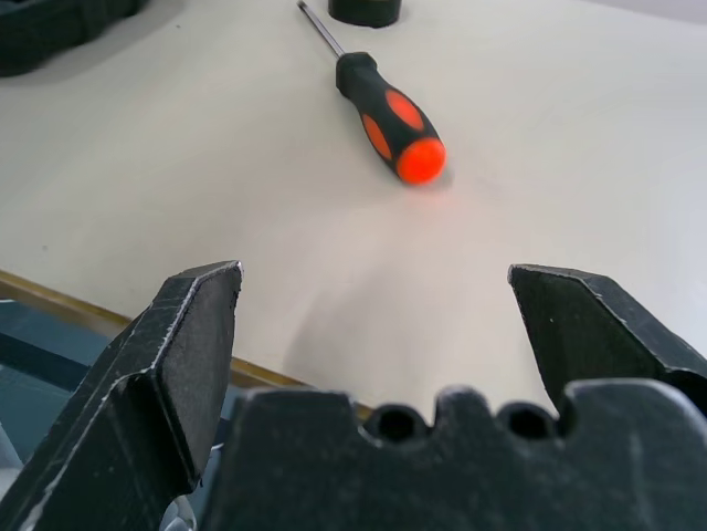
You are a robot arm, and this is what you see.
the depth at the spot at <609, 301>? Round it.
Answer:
7 cm
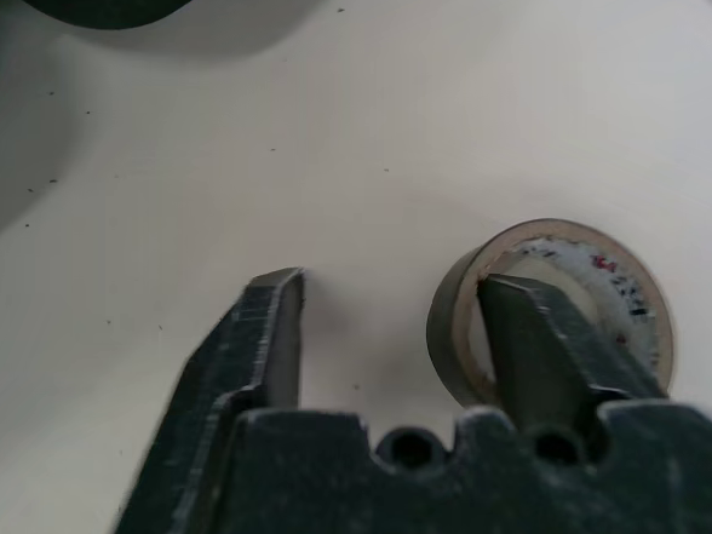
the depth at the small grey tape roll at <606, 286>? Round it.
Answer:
11 cm
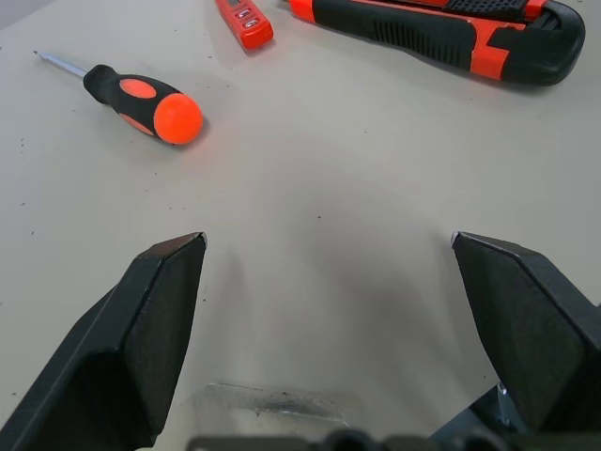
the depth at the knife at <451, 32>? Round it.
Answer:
15 cm
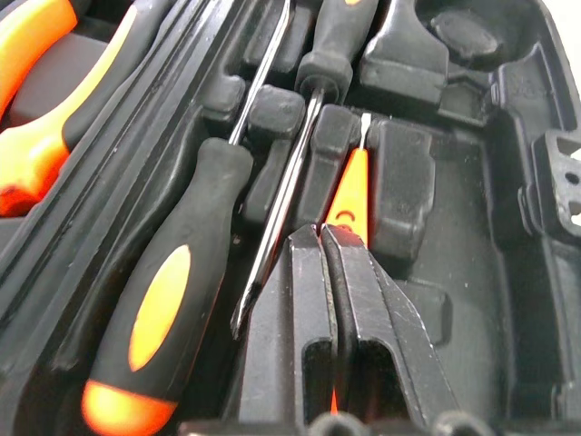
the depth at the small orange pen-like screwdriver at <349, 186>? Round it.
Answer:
12 cm
